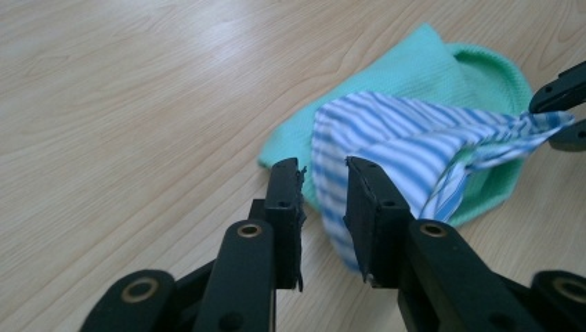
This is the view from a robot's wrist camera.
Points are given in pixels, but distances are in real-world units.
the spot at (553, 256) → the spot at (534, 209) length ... 2.8 cm.
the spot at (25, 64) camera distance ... 22.7 cm.
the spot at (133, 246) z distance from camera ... 16.0 cm.
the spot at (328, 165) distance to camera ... 15.3 cm.
